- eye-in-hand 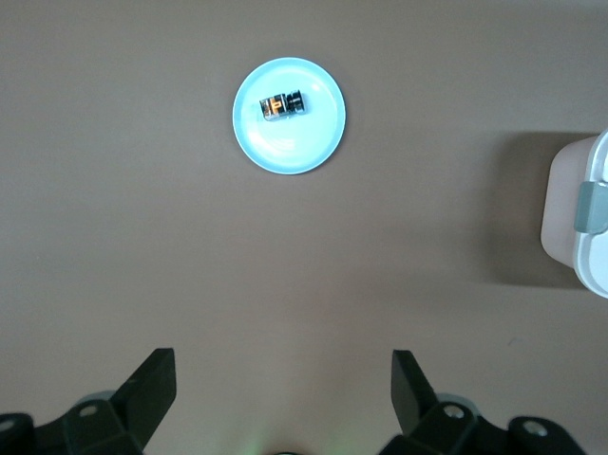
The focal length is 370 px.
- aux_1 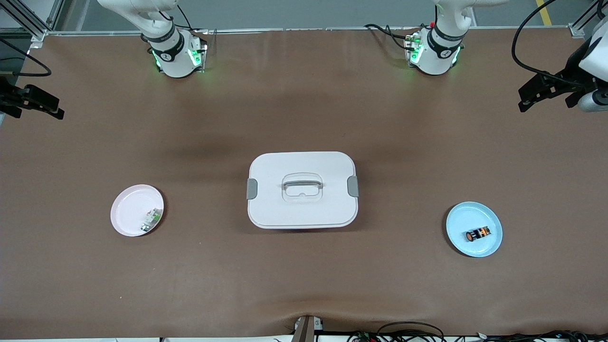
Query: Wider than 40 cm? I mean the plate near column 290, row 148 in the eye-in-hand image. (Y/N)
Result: N
